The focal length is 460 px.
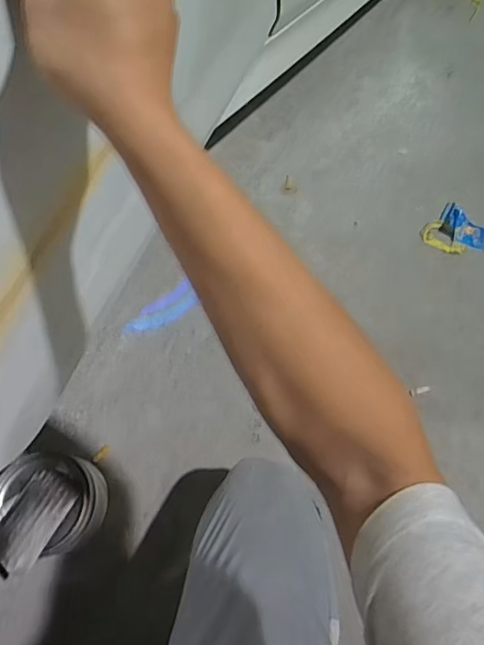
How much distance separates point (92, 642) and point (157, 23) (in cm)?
83.8

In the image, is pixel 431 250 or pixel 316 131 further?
pixel 316 131

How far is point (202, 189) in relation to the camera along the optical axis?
0.246m

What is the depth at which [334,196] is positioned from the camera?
3.329 feet

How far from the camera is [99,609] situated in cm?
75.6

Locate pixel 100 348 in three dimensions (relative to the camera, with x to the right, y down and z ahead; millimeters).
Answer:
(-272, 49, 918)

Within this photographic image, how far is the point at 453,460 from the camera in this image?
2.585 feet

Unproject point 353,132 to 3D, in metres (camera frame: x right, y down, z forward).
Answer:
(0.272, -0.462, 1.089)

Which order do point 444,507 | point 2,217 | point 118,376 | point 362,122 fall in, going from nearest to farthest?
point 444,507
point 2,217
point 118,376
point 362,122

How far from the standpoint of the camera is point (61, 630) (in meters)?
0.749

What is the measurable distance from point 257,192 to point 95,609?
0.836 metres

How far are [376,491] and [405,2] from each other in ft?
4.625

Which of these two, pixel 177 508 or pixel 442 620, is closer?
pixel 442 620

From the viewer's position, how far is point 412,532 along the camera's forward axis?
23.0 centimetres

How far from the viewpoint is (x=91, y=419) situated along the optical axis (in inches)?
34.19

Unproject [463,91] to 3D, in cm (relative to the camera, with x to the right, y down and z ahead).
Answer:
(55.2, -57.7, 109.6)

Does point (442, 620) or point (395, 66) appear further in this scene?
point (395, 66)

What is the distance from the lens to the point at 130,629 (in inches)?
29.27

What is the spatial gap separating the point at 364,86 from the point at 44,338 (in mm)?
1044

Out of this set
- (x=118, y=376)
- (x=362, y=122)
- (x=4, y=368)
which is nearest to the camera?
(x=4, y=368)

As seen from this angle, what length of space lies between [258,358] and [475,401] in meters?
0.720

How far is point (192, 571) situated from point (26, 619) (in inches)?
13.79

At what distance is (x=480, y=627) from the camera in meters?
0.195
